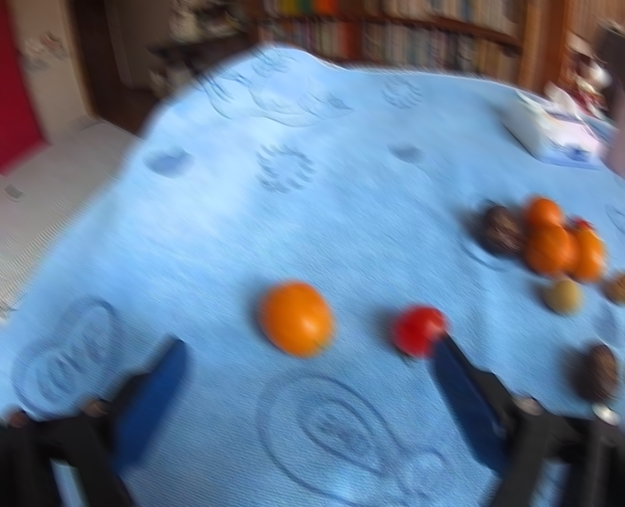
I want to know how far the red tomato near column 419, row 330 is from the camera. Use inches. 5.9
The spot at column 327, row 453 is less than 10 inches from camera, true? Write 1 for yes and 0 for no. 1
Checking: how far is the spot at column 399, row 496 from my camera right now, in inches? 4.3
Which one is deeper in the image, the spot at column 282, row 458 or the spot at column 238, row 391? spot at column 238, row 391
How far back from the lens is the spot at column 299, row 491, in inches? 4.5
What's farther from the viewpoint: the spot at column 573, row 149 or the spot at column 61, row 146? spot at column 61, row 146
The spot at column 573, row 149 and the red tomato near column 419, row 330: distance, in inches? 13.6
